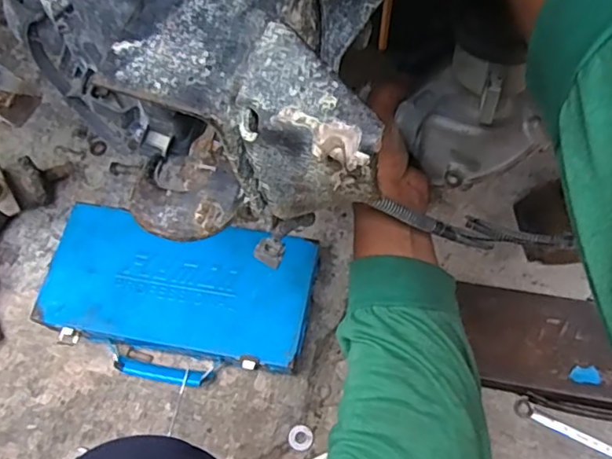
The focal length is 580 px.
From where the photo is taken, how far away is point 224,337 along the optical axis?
2.098 ft

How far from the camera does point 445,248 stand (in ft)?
2.447

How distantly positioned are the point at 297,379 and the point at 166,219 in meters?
0.423

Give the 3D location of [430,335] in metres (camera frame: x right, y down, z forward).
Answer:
(0.085, 0.072, 0.395)

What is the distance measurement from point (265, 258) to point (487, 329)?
296mm

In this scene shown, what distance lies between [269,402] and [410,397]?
32.6 centimetres

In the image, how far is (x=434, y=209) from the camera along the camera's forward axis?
0.777 m

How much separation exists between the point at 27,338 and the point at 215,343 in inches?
9.73

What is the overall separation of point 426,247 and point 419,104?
0.121 meters

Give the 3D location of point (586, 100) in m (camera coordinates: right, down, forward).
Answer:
(0.102, -0.047, 0.212)

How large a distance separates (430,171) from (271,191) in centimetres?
21.4

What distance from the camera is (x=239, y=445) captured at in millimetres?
658

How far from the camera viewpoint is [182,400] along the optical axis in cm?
66.8

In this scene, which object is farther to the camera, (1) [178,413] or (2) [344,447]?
(1) [178,413]

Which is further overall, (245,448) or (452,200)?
(452,200)

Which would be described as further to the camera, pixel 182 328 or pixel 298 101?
pixel 182 328

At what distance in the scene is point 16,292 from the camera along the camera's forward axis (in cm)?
72.3

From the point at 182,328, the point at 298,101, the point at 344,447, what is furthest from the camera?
the point at 182,328

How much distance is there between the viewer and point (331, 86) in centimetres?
24.4

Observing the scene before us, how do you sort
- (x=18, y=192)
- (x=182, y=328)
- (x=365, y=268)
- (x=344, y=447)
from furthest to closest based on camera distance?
(x=18, y=192), (x=182, y=328), (x=365, y=268), (x=344, y=447)

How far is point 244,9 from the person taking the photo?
261 millimetres

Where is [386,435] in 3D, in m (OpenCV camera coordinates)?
(0.051, 0.129, 0.365)

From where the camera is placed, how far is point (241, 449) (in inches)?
25.92
